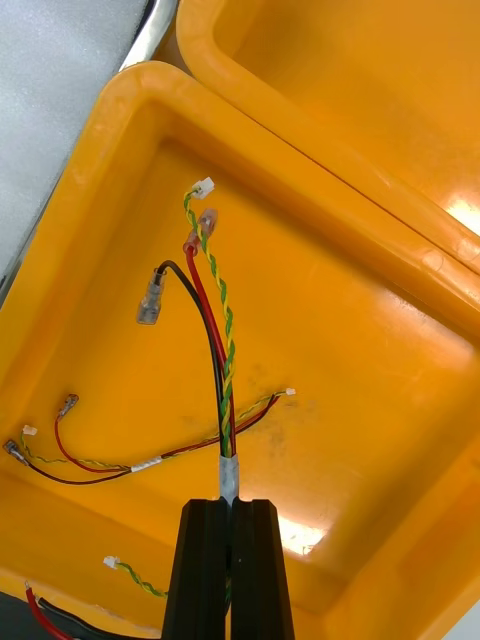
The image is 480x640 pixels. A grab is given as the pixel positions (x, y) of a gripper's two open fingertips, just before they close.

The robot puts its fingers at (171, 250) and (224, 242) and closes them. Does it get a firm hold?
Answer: Yes

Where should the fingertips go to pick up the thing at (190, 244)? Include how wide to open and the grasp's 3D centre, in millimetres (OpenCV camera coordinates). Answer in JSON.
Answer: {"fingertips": [[166, 259], [229, 243]], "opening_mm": 33, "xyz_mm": [-17, -34, 199]}

